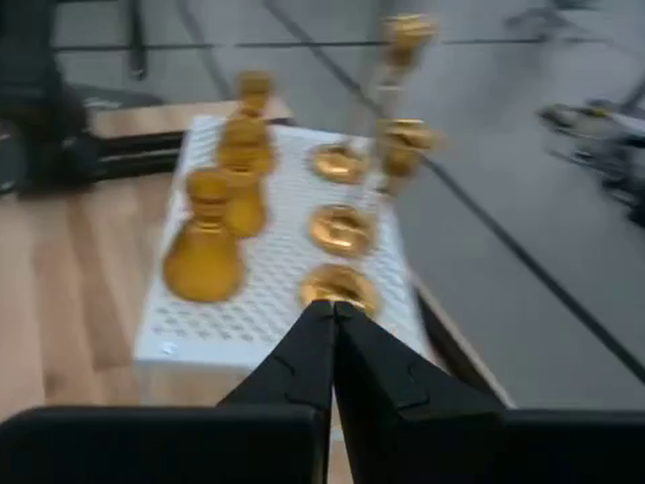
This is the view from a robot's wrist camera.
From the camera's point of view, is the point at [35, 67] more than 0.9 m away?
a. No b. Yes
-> a
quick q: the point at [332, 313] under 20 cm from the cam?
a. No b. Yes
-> b
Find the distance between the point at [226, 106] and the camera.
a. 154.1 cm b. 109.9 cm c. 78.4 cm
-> c
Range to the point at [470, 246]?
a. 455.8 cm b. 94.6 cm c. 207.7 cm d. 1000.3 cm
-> c
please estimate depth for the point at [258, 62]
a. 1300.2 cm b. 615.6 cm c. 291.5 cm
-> c
